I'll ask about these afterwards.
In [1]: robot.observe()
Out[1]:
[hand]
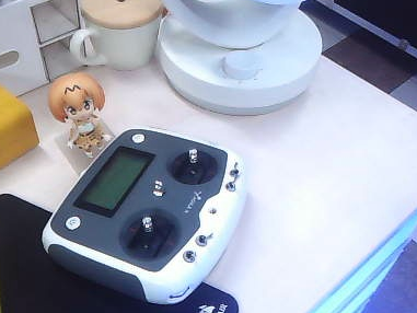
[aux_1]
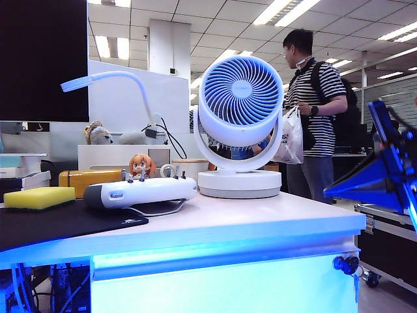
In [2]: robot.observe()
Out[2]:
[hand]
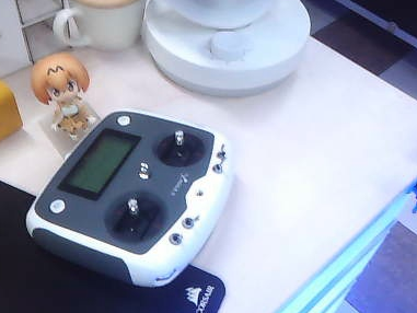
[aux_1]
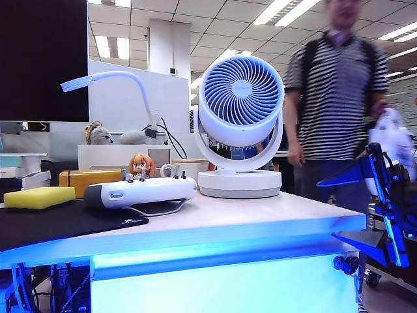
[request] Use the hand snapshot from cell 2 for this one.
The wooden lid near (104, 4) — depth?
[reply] It's about 58 centimetres away.
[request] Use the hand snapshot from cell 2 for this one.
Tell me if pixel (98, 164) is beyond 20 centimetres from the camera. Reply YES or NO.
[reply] YES.
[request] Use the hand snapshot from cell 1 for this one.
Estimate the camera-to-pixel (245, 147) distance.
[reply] Depth: 57 centimetres.
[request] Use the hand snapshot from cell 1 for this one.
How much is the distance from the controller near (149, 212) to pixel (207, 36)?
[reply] 25 centimetres
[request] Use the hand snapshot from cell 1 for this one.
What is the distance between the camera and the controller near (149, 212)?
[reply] Maybe 44 centimetres.
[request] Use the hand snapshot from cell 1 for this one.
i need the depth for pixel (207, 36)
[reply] 59 centimetres, roughly.
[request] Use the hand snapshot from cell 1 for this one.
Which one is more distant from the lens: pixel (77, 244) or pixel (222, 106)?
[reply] Pixel (222, 106), I'd say.
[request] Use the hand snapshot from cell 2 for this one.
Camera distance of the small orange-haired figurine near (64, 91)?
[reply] I'd say 48 centimetres.
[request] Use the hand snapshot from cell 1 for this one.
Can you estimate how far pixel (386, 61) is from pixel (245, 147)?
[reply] Close to 158 centimetres.
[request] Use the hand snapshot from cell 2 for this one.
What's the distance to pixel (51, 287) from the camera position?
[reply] About 43 centimetres.
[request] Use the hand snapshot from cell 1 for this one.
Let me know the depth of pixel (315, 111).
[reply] I'd say 62 centimetres.
